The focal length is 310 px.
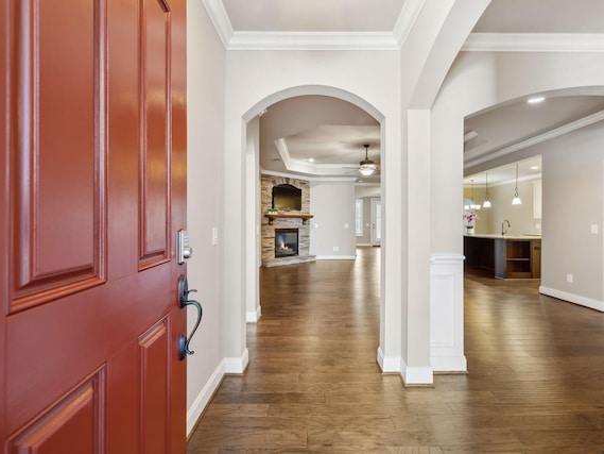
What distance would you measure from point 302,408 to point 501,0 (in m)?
3.05

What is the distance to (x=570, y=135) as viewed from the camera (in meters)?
4.58

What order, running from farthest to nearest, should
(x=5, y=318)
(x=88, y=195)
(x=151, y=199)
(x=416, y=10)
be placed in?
(x=416, y=10) > (x=151, y=199) > (x=88, y=195) > (x=5, y=318)

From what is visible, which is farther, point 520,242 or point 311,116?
point 520,242

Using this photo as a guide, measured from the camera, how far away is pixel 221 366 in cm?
246

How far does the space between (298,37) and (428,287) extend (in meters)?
2.19

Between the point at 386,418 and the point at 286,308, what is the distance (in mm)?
2505

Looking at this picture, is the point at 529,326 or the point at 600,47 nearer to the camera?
the point at 600,47

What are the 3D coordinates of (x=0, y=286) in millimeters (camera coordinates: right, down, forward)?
(-416, 82, 453)

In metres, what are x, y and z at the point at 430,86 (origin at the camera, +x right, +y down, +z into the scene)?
(0.89, -0.97, 2.13)

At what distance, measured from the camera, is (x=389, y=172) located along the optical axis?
2492mm

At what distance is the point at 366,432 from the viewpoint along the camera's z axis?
181 centimetres

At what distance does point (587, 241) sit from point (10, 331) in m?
5.98

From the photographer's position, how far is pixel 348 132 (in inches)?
215

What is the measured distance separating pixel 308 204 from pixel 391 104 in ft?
23.7

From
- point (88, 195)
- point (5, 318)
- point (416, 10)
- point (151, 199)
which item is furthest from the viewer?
point (416, 10)

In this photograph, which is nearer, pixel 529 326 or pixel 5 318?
pixel 5 318

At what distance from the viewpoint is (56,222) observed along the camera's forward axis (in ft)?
1.83

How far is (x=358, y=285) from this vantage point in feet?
19.1

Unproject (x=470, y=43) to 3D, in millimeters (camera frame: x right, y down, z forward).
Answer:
(1377, -1493, 2478)

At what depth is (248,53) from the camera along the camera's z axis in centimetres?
256

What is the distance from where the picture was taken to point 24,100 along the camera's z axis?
1.60ft

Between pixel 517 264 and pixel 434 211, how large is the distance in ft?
17.3
